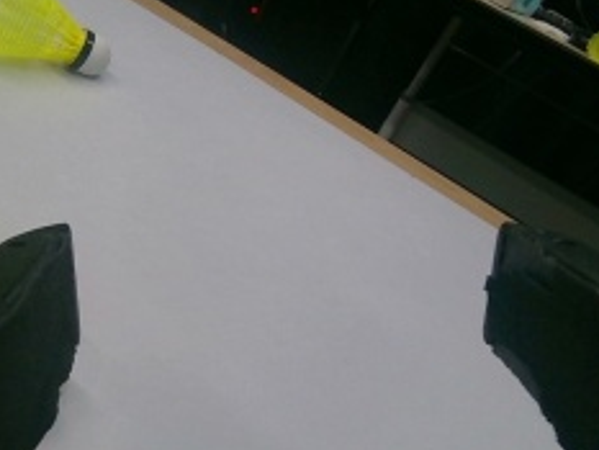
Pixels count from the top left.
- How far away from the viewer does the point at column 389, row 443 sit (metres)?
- It's roughly 0.229 m from the lens.
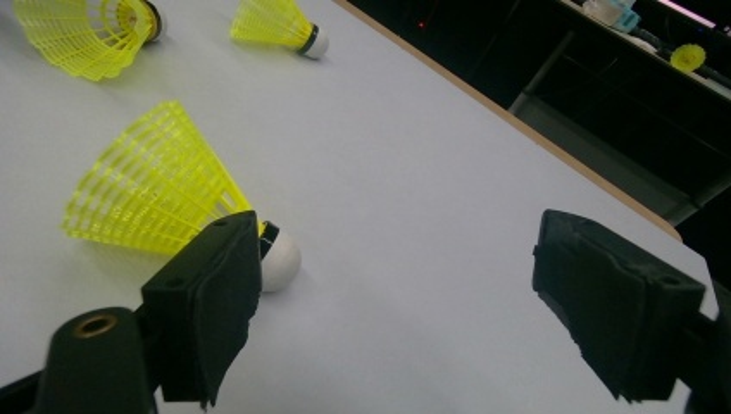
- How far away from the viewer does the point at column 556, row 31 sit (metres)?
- It's roughly 1.483 m from the lens.
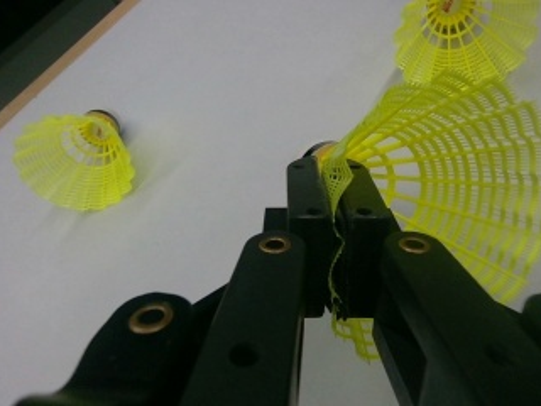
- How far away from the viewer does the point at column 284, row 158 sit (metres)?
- It's roughly 0.212 m from the lens.
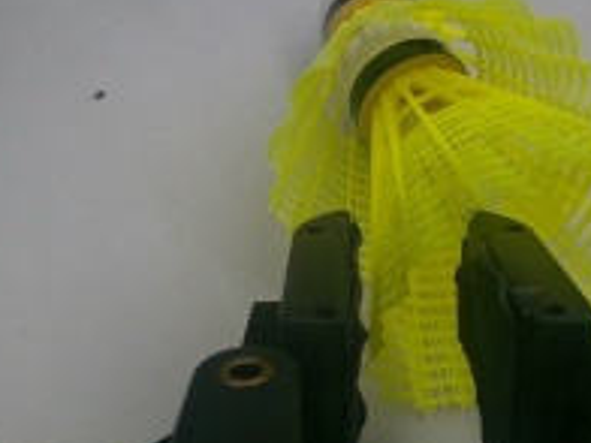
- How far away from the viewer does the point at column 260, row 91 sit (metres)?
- It's roughly 0.169 m from the lens.
